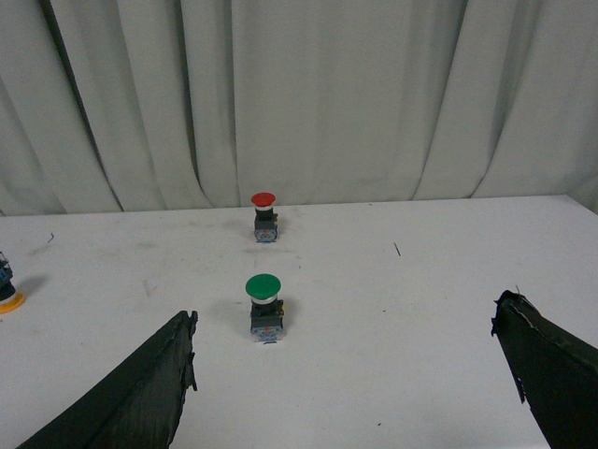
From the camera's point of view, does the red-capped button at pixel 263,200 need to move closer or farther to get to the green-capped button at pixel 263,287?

closer

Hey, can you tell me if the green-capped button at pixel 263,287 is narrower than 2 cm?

no

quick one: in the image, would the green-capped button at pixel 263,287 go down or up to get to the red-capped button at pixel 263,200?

up

